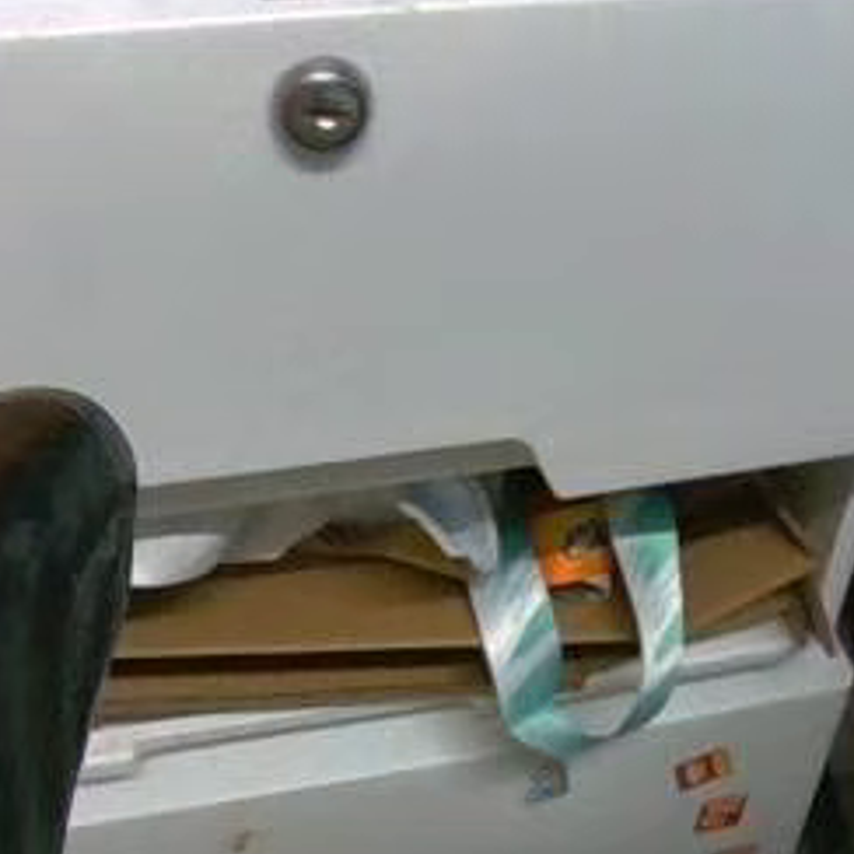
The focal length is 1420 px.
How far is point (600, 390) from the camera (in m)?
0.366
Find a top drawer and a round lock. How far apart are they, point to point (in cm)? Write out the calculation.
Top drawer: pixel (663, 222), depth ≈ 33.4 cm
Round lock: pixel (320, 106), depth ≈ 29.4 cm
Offset across the image ≈ 7.9 cm
Depth offset = 33.4 - 29.4 = 4.0 cm
Total distance = sqrt(offset across the image^2 + depth offset^2) = sqrt(7.9^2 + 4.0^2) = 8.9 cm
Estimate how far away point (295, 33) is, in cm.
28.3
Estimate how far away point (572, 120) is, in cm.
31.0
